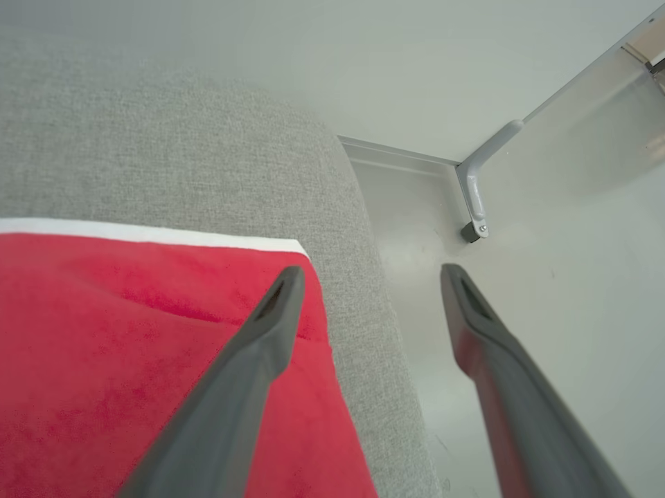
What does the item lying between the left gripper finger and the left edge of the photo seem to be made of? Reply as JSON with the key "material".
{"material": "fabric"}
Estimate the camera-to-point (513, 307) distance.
33.5 in
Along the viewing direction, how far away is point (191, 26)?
18.2 in
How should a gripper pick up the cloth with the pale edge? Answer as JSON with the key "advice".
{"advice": "Pinch a fold or the edge of the cloth gently between the fingers, then lift slowly so it does not slip or drag."}
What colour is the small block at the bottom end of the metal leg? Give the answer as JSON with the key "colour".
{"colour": "black"}
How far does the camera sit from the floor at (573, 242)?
43.3 in
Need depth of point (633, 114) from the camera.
76.1 in
